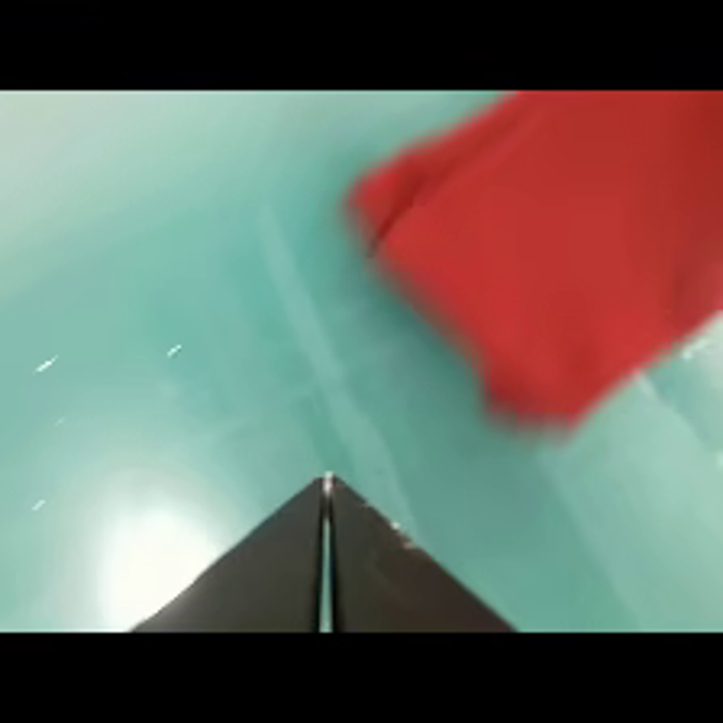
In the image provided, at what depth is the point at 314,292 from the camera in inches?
18.78

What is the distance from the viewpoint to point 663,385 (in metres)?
0.452

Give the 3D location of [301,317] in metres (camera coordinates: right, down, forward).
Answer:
(-0.021, -0.034, 0.473)

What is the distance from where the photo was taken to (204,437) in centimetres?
45.5

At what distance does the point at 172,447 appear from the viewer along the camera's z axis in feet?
1.486

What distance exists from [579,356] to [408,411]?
10.4 cm

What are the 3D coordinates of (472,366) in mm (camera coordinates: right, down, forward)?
(81, -5, 461)

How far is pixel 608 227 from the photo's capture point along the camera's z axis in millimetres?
470

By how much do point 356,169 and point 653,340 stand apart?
8.28 inches

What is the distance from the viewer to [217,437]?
0.455 metres

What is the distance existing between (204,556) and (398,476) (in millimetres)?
119

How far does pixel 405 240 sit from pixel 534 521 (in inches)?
7.09

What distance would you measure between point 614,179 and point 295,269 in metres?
0.205

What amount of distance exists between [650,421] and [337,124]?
26.8cm

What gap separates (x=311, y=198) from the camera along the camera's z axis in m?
0.490

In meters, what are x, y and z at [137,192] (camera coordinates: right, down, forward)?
(-0.126, -0.115, 0.489)

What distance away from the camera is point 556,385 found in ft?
1.467

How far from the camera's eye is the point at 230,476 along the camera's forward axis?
1.475ft
